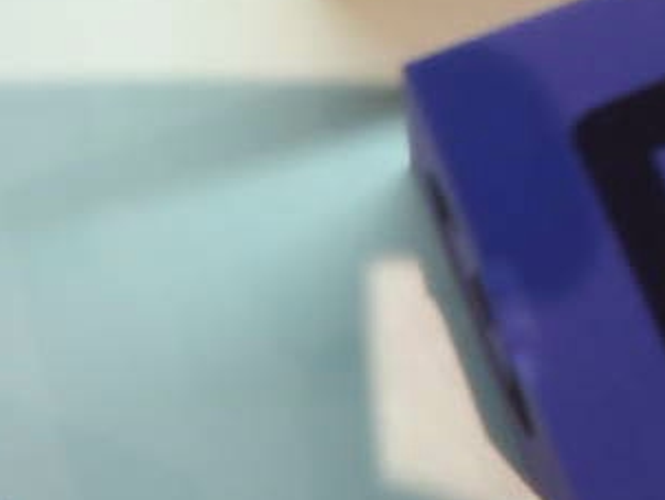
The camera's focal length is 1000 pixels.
Q: Determine whether the spot at (619,452) is positioned farther from the camera than the spot at (375,210). (Y/N)
A: N
Q: Depth to the spot at (531,122), please. [centimetres]
A: approximately 9.0 centimetres
Q: Find the distance between the spot at (309,254) and the camera. [centimetres]
A: approximately 14.4 centimetres
